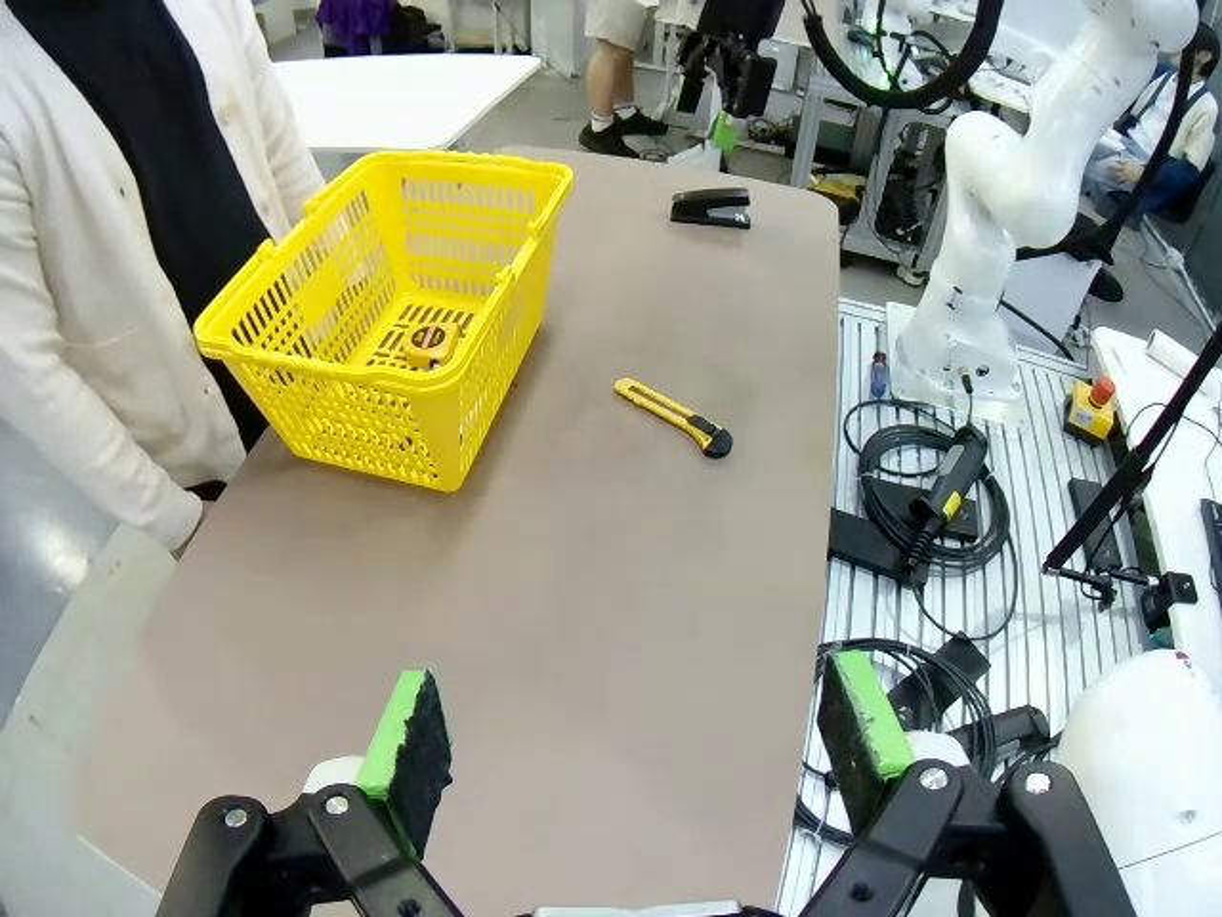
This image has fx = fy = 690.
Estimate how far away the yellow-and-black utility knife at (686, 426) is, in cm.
74.8
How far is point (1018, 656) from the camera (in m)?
0.70
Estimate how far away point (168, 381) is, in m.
0.62
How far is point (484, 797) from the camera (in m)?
0.47
